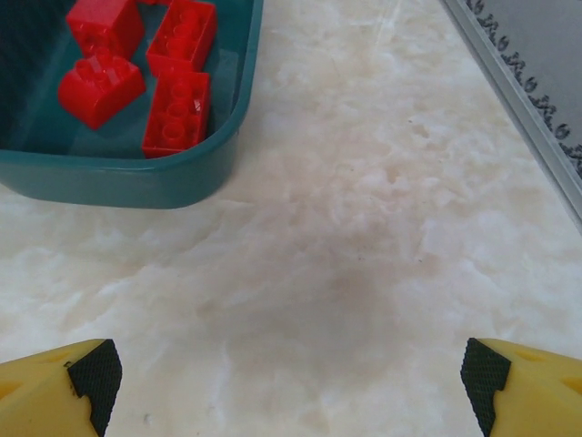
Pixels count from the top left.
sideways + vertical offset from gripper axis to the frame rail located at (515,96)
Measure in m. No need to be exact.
0.21 to the right, then 0.03 up
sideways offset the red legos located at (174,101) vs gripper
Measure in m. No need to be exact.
0.07 to the left
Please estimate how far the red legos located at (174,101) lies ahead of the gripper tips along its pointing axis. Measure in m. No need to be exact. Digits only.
0.17
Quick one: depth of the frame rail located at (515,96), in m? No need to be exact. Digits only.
0.33
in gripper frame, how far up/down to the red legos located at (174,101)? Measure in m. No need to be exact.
0.04 up
